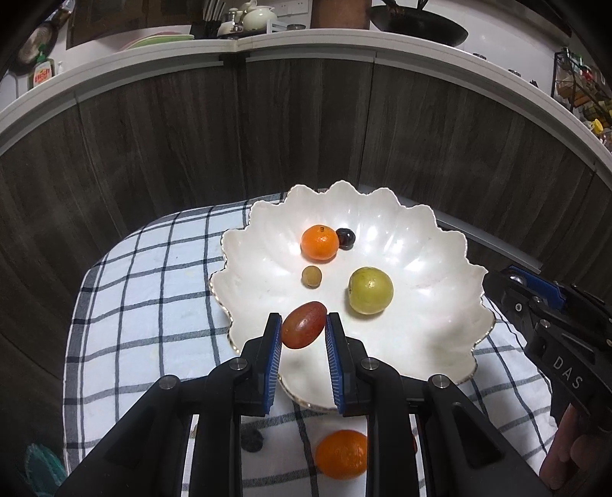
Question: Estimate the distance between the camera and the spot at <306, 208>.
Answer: 30.6 cm

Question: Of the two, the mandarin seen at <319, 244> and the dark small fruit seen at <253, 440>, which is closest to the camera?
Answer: The dark small fruit

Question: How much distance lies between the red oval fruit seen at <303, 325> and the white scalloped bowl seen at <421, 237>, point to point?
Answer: 24.2 cm

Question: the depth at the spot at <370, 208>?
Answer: 31.2 cm

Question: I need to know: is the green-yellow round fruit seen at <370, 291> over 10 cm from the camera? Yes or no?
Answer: Yes

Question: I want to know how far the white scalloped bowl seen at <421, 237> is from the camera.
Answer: 28.4 cm

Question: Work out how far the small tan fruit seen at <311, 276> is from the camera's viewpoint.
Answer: 25.5 cm

